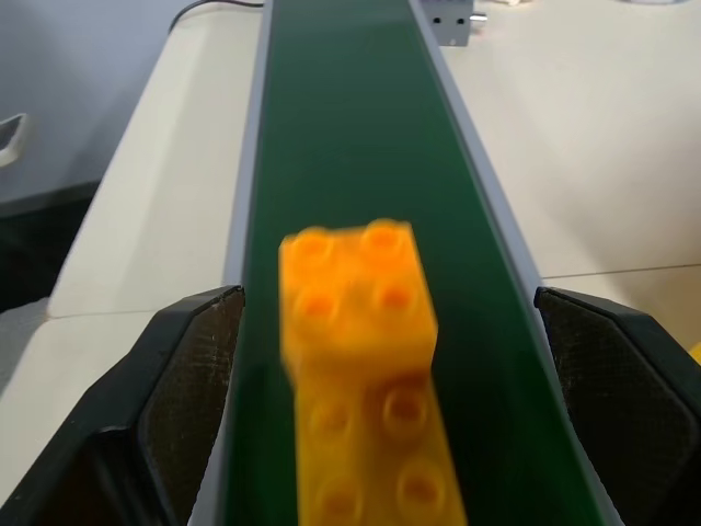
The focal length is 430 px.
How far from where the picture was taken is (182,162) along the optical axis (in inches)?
11.59

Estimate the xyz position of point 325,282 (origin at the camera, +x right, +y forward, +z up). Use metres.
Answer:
(-0.005, 0.096, -0.004)

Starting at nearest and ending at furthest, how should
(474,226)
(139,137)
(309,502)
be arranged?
(309,502) < (474,226) < (139,137)

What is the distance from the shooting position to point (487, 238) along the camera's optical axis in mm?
134

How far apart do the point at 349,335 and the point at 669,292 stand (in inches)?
7.66

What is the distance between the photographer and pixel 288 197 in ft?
0.510

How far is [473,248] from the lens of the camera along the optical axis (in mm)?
133

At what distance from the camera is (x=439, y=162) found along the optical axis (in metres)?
0.159

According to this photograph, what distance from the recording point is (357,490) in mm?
81

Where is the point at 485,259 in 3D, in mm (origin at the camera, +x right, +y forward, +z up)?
(41, 130, 2)

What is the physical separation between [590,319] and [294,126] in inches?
5.44

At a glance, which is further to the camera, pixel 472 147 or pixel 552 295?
pixel 472 147

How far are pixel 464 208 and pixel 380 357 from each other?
7.4 cm

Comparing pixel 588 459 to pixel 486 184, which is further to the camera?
pixel 486 184

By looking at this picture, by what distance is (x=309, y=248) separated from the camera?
0.336 feet

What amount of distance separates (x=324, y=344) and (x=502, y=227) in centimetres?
8.0

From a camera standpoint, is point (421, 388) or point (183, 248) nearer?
point (421, 388)

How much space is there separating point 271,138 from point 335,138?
2.6 centimetres

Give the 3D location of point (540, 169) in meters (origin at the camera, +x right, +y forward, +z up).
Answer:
(0.117, 0.264, 0.058)

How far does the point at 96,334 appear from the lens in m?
0.212

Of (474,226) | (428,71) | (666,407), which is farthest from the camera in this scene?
(428,71)

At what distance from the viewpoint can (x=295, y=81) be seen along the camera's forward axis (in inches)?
7.99
